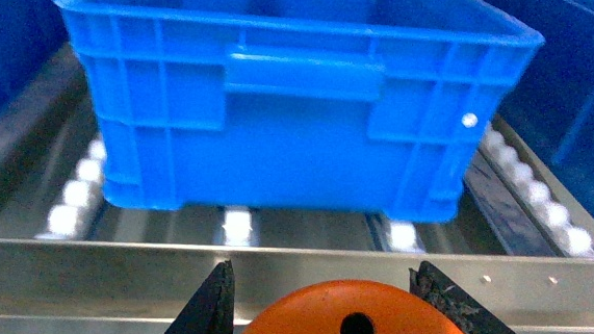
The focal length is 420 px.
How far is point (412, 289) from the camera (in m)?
0.10
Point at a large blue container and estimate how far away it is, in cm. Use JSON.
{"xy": [328, 78], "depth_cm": 26.6}
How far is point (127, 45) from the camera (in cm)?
26.4
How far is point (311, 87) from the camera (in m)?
0.27
